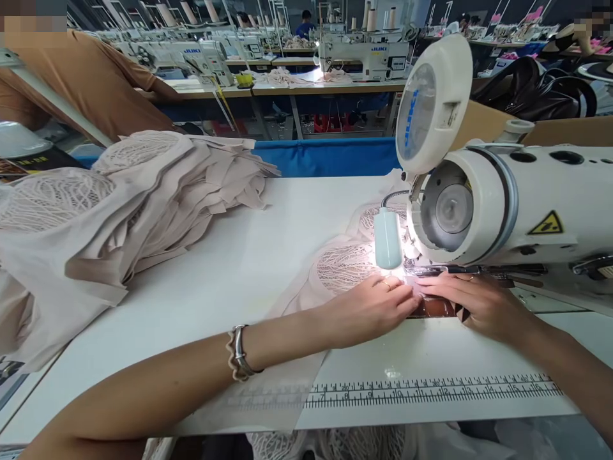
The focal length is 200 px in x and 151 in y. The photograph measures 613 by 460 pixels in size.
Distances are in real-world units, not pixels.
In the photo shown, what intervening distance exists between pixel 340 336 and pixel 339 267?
0.404 feet

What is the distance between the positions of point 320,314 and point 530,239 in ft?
0.67

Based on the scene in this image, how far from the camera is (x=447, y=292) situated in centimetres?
22.4

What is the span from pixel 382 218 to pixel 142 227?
0.31m

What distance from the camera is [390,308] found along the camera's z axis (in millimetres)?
214

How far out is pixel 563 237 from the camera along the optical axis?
95 mm

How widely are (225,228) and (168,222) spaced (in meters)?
0.09

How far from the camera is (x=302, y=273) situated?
32.5 centimetres

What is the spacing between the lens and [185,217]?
1.234ft

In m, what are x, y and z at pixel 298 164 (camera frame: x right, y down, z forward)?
(-0.024, -0.310, 0.736)

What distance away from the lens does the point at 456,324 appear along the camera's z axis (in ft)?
0.80

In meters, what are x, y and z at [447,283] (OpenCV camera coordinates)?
(0.180, 0.091, 0.231)

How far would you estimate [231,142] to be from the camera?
1.466 feet

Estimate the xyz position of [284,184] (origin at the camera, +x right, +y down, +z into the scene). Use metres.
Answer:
(-0.048, -0.144, 0.491)

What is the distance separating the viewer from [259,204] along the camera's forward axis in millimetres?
445

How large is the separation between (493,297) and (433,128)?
23.7 cm

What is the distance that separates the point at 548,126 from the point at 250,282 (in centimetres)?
57.9

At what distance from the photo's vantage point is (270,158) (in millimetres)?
728
